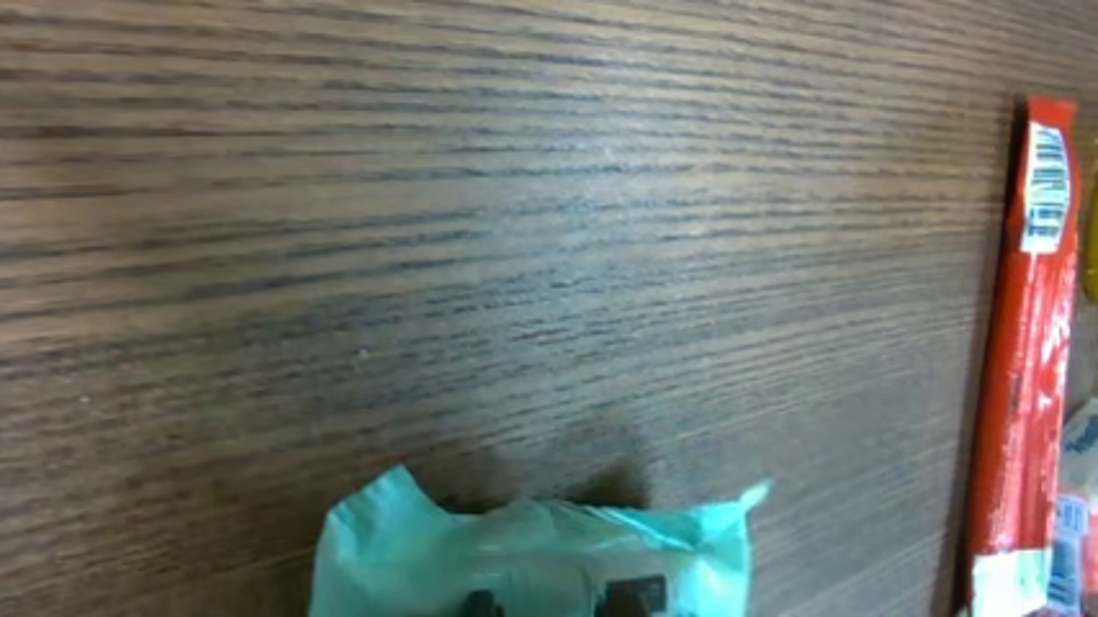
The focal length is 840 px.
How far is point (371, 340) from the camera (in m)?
0.109
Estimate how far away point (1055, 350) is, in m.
0.225
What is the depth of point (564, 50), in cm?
12.1
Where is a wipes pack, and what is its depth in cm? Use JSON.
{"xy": [410, 554], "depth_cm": 10.2}
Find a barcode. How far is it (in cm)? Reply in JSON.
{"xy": [1050, 170], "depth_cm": 21.2}
